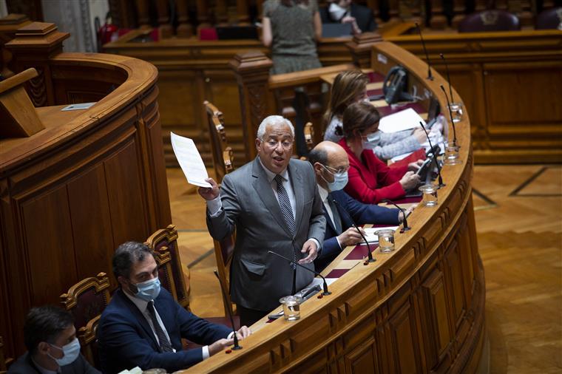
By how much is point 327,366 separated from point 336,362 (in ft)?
0.28

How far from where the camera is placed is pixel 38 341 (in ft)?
23.2

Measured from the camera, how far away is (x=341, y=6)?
1792 centimetres

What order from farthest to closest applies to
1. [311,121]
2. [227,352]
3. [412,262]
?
[311,121]
[412,262]
[227,352]

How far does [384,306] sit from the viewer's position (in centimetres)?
795

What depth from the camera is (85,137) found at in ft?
27.9

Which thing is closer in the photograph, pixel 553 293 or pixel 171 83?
pixel 553 293

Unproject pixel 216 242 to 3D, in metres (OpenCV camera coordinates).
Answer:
(-0.35, 0.30, 10.73)

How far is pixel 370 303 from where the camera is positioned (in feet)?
25.3

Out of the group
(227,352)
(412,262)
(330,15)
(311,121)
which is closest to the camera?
(227,352)

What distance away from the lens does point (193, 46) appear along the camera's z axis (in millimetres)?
18031

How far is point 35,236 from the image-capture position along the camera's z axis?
7.96 metres

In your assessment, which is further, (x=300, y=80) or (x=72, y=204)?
(x=300, y=80)

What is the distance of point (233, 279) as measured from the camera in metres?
8.95

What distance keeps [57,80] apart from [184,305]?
276 centimetres

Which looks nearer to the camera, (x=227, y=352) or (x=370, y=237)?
(x=227, y=352)

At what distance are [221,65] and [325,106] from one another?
3.48 meters

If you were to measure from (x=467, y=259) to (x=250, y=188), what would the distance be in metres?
1.92

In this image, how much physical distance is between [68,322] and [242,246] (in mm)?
1748

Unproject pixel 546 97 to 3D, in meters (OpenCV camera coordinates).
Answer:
(2.21, -0.74, 16.62)

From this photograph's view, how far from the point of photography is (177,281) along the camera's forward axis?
9594mm

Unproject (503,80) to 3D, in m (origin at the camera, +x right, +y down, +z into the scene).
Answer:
(1.86, -0.90, 16.77)

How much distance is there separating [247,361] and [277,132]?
2127 mm
